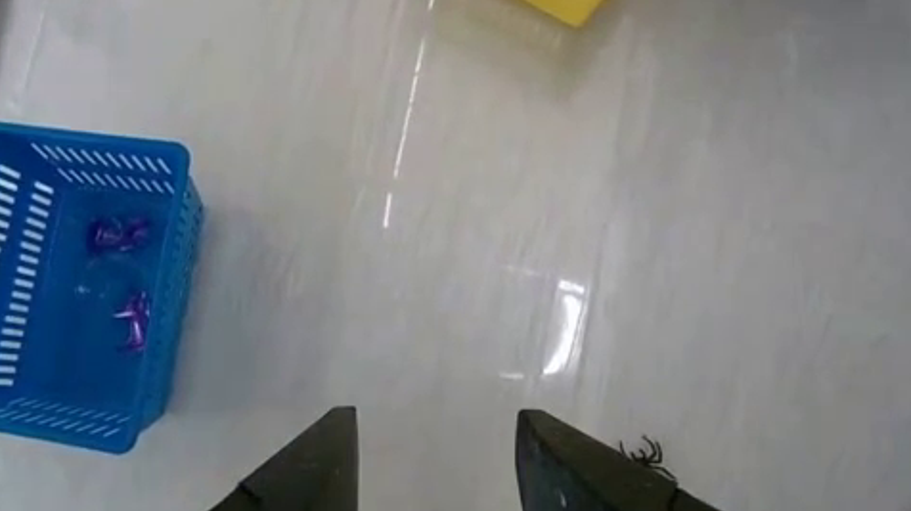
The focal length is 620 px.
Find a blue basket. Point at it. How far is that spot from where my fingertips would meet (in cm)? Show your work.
Where the fingertips would meet: at (439, 435), depth ≈ 11.0 cm
Blue basket: at (52, 282), depth ≈ 35.6 cm
Forward = object depth − fingertip depth = 35.6 − 11.0 = 24.6 cm
Right of the fingertips ≈ -20.0 cm
Down from the fingertips ≈ -4.5 cm
Straight-line distance = √(forward² + right² + down²) = √(24.6² + (-20.0)² + (-4.5)²) = 32.0 cm
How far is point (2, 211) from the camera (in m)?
0.327
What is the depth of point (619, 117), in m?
0.340
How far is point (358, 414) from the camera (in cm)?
33.7
